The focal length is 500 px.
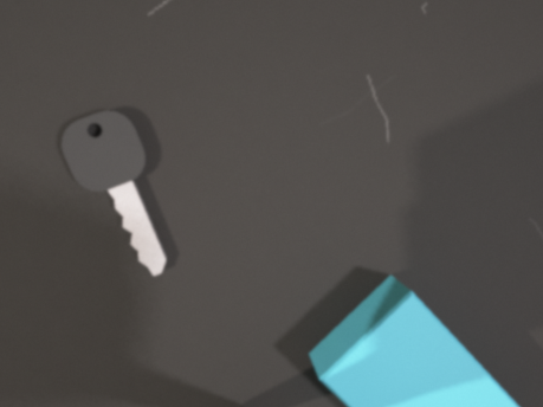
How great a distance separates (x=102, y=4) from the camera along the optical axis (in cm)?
13.6

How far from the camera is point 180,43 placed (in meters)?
0.139

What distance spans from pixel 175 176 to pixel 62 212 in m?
0.033

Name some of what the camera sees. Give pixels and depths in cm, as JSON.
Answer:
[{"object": "key", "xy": [115, 175], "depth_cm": 13.8}, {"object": "block", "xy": [406, 364], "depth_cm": 13.7}]

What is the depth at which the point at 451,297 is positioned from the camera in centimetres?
15.6

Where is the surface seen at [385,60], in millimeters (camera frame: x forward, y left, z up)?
(145, -33, 42)

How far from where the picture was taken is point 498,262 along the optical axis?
0.156 m

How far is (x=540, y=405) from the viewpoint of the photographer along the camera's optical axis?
16.3 centimetres

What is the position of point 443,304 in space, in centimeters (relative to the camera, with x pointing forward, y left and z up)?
(15.6, -5.4, -3.2)

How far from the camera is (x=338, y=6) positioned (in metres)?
0.142

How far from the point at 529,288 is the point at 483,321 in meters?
0.018

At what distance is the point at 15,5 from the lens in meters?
0.134

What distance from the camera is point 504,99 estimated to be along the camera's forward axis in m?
0.150
